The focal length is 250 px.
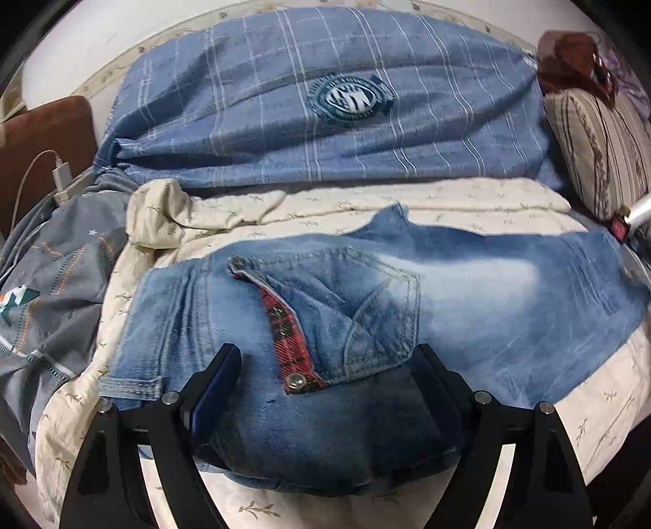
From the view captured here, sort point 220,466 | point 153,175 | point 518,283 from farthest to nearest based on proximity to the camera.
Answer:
point 153,175 > point 518,283 > point 220,466

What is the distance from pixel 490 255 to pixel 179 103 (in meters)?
0.573

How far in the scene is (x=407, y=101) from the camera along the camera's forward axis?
36.3 centimetres

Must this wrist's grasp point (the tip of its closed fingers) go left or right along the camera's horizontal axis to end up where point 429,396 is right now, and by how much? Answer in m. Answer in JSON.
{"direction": "right", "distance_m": 0.043}

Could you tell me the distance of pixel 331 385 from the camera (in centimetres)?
12.1

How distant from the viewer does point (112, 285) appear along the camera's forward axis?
0.225 m

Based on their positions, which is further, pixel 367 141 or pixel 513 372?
pixel 367 141

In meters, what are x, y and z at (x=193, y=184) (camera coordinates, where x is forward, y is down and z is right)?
(0.365, -0.163, -0.225)

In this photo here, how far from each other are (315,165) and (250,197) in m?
0.118

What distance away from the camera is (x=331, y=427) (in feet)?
0.344

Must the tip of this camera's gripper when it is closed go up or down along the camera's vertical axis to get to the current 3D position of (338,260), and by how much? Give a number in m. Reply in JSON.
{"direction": "up", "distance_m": 0.050}

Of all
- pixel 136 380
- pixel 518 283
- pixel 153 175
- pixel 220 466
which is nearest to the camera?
pixel 220 466

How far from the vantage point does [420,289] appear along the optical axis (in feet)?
0.606

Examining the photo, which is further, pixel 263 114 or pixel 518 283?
pixel 263 114

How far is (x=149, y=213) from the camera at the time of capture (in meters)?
0.270

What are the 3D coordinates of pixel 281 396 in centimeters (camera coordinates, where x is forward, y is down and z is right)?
(11.5, 5.9, -2.2)

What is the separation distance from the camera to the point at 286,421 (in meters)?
0.106

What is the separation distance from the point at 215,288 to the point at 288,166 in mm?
289

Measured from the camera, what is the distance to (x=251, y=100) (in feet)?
1.193

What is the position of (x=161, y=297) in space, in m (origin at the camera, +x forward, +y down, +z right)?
(0.164, 0.014, -0.126)

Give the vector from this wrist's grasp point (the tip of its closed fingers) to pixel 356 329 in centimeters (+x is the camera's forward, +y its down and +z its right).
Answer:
(1.6, -0.5, 1.9)

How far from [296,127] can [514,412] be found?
44.0cm

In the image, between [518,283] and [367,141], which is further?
[367,141]

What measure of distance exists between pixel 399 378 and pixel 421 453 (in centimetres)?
4.5

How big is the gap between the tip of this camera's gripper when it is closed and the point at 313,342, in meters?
0.008

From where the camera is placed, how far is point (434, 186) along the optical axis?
37.2 cm

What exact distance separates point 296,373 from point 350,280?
0.084 metres
